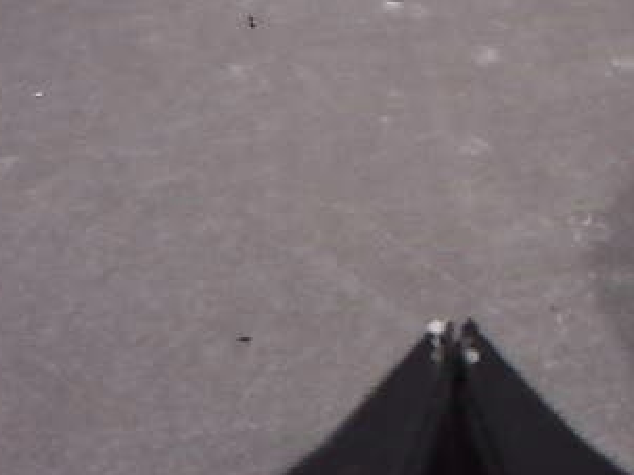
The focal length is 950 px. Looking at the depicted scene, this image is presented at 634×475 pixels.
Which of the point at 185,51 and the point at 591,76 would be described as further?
the point at 185,51

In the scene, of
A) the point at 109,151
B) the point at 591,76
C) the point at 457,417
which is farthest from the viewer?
the point at 591,76

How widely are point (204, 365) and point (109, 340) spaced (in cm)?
3.4

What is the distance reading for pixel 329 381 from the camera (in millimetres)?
292

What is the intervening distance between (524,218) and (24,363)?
0.576 feet

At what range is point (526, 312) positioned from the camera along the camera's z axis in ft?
1.017

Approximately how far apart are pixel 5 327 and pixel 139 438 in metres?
0.070

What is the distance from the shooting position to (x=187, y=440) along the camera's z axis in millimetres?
279

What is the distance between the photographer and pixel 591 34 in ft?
1.562

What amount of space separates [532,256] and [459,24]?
20.3cm

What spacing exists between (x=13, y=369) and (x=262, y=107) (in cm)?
17.0

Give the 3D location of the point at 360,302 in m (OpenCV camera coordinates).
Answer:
(0.015, 0.022, 0.320)

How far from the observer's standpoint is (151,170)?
39.3 centimetres

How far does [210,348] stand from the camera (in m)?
0.308

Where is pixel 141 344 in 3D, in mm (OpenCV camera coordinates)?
(-54, 33, 312)

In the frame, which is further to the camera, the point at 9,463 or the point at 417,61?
the point at 417,61

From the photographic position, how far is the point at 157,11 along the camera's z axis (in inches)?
20.58

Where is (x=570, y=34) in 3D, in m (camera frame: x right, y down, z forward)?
(0.131, -0.106, 0.478)

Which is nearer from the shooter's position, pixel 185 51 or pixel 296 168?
pixel 296 168

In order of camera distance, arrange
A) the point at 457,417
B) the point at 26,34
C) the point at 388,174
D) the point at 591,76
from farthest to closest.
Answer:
the point at 26,34
the point at 591,76
the point at 388,174
the point at 457,417

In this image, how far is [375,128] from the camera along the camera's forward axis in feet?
1.346

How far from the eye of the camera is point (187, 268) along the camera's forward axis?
34.1 cm

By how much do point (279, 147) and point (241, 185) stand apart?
31 millimetres
